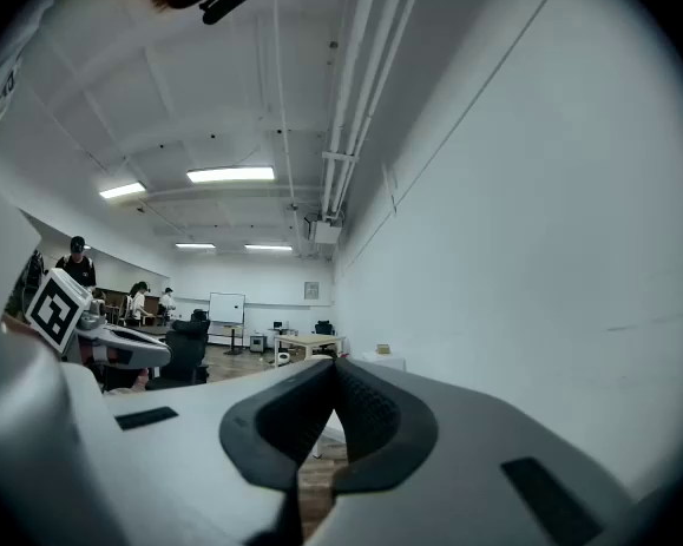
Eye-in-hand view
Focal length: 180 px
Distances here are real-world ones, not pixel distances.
pixel (355, 323) to pixel (432, 132) straight line: 9ft
pixel (388, 136) to pixel (375, 243) straight line: 4ft
pixel (363, 203) to pixel (269, 133) straight line: 6ft
distance camera to pixel (269, 133): 7ft
pixel (432, 132) depth from viewpoint: 3ft
farther item, pixel (274, 126) vs pixel (355, 323): pixel (355, 323)
depth reading for pixel (375, 243): 7ft
